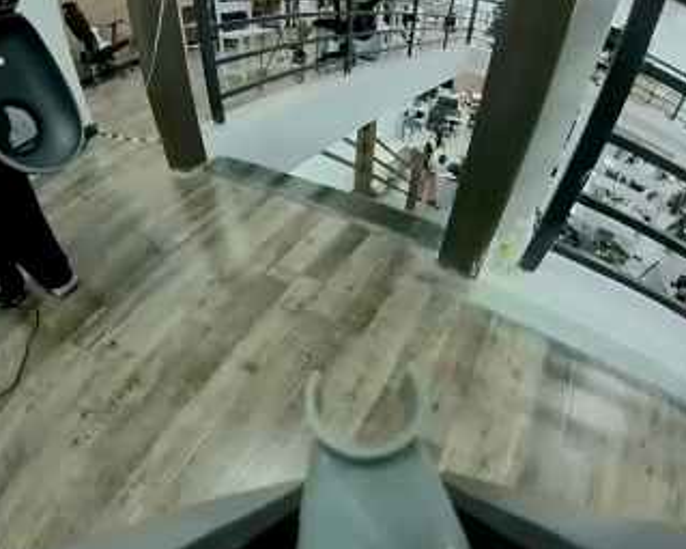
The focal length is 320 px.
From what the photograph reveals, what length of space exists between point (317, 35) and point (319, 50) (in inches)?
9.03

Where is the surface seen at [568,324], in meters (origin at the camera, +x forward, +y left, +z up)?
(0.871, -0.700, -0.137)

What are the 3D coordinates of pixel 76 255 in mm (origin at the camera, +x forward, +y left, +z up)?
(1186, 1127, 114)

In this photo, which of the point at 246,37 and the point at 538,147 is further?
the point at 246,37

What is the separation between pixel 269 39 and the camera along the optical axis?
307.9 cm

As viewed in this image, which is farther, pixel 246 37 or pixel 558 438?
pixel 246 37

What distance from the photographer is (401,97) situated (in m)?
3.64

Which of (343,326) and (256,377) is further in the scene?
(343,326)

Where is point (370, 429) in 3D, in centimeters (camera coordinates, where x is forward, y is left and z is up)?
(72.5, -6.6, -37.4)

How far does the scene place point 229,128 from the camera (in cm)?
177.4

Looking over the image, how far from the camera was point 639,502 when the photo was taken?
21.06 inches

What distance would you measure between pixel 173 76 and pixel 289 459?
1.62m

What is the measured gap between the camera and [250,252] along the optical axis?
1172 millimetres

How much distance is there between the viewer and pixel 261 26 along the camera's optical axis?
10.400 feet

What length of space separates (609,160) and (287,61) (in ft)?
16.74

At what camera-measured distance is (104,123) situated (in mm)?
2403

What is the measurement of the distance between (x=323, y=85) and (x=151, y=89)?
1.50m

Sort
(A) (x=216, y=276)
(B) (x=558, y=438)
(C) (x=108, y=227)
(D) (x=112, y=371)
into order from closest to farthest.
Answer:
(B) (x=558, y=438) → (D) (x=112, y=371) → (A) (x=216, y=276) → (C) (x=108, y=227)

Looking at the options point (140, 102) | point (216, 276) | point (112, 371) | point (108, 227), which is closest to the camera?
point (112, 371)

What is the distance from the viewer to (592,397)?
769mm

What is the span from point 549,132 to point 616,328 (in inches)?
25.24

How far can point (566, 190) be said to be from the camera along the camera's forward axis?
30.81 inches

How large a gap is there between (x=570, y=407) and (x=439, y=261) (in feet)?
2.10
